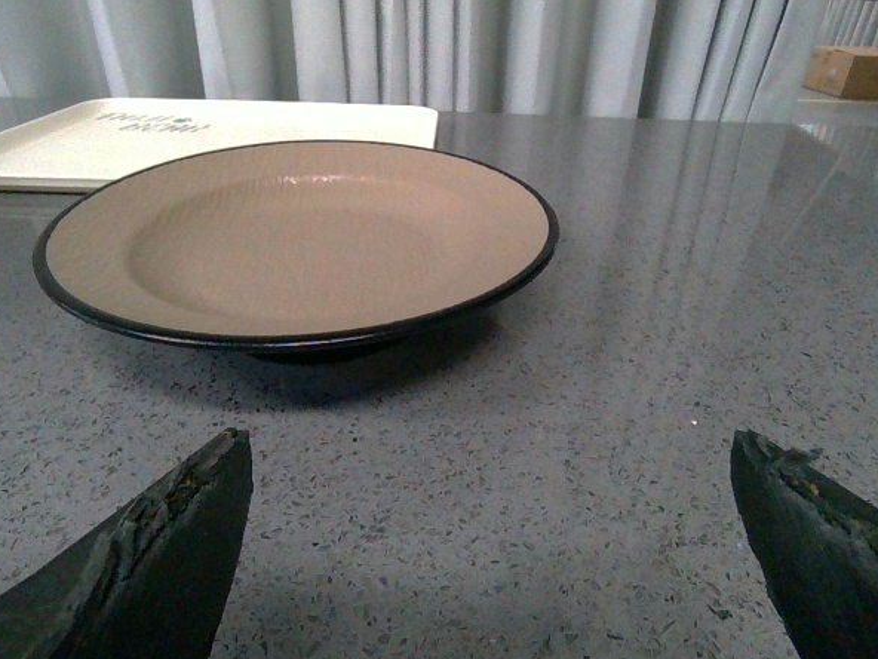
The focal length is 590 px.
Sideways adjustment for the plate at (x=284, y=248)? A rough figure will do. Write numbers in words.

eight centimetres to the left

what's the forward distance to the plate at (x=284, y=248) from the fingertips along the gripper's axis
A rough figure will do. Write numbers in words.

twenty centimetres

